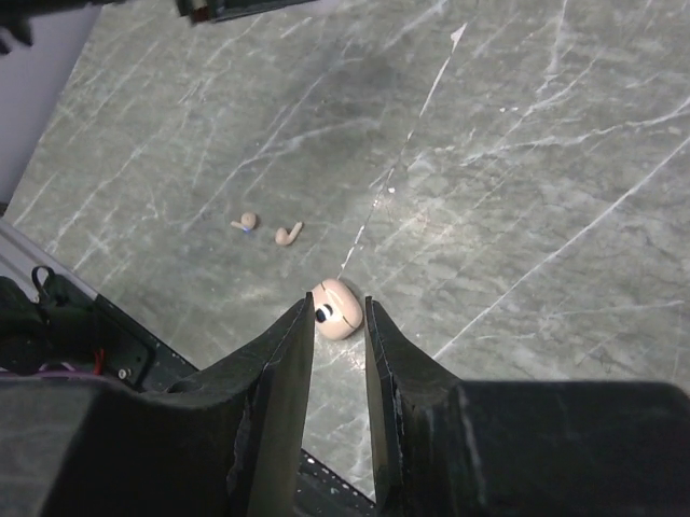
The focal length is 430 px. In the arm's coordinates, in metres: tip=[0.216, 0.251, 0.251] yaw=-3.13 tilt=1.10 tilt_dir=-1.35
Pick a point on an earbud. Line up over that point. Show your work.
Earbud: at (284, 239)
Spot straight below the gripper: (450, 324)
Offset right in the image ≈ -0.159 m
Offset up in the image ≈ 0.084 m
Image right, in the arm's axes = (cos(yaw), sin(yaw)) = (cos(-3.13), sin(-3.13)) = (-1.000, -0.012)
Image up, in the arm's axes = (-sin(yaw), cos(yaw)) = (0.012, -1.000)
Move = offset right × image right + offset up × image up = -0.159 × (-1.000, -0.012) + 0.084 × (0.012, -1.000) = (0.160, -0.082) m
Target = tip + move = (0.216, 0.251) + (0.160, -0.082) = (0.376, 0.169) m
Distance to move = √(0.160² + (-0.082)²) = 0.180 m
Already lined up (within 0.02 m)? 0.180 ≥ 0.02, so no
